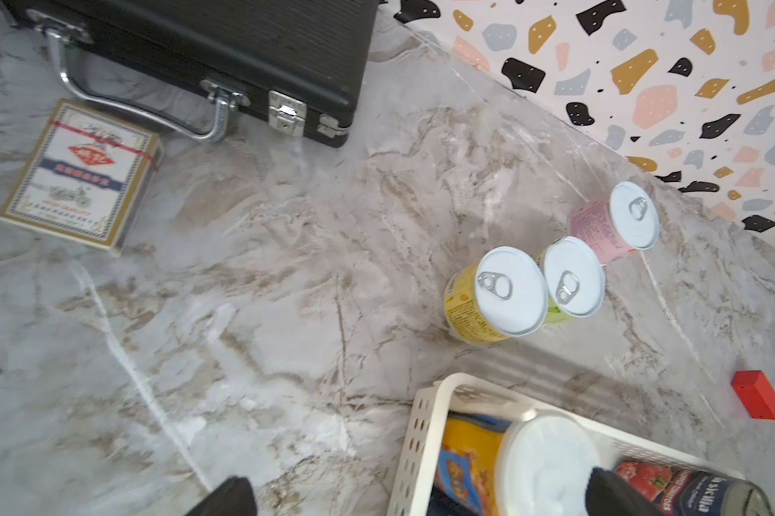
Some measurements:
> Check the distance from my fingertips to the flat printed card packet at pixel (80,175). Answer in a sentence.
It's 29.6 cm.
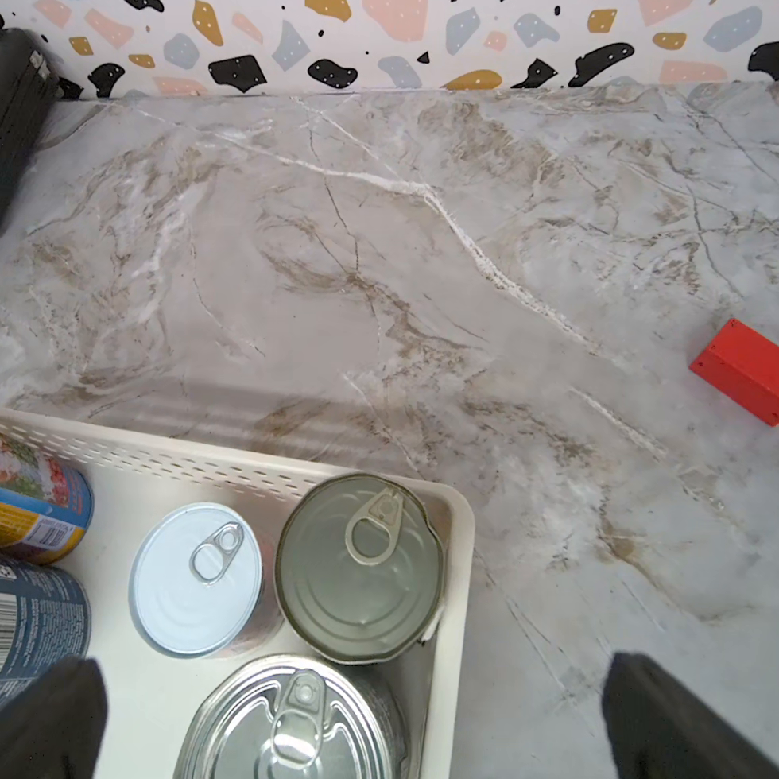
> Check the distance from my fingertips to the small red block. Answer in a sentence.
It's 33.6 cm.
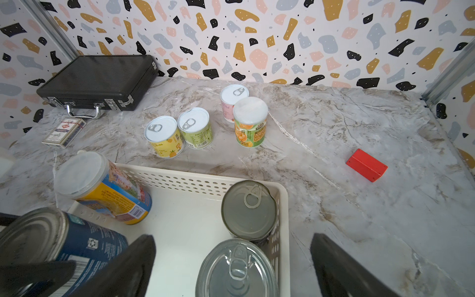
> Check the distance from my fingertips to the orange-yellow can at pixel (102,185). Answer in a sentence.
It's 23.1 cm.
